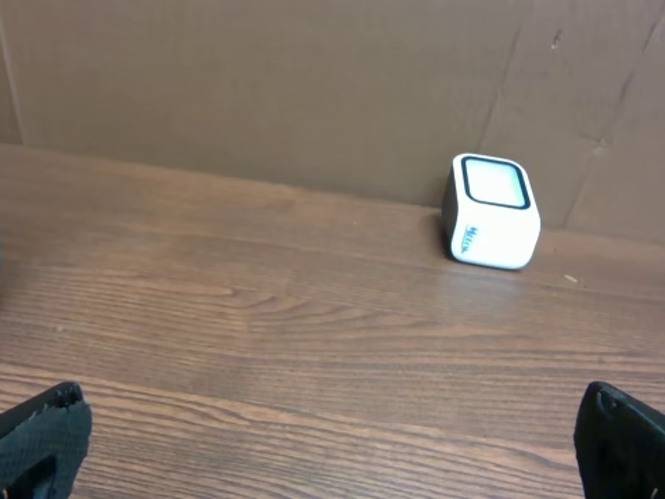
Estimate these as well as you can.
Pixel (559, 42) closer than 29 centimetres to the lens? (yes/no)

No

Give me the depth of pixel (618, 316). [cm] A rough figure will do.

46 centimetres

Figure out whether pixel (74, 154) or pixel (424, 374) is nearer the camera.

Pixel (424, 374)

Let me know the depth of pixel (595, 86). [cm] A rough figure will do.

55 centimetres

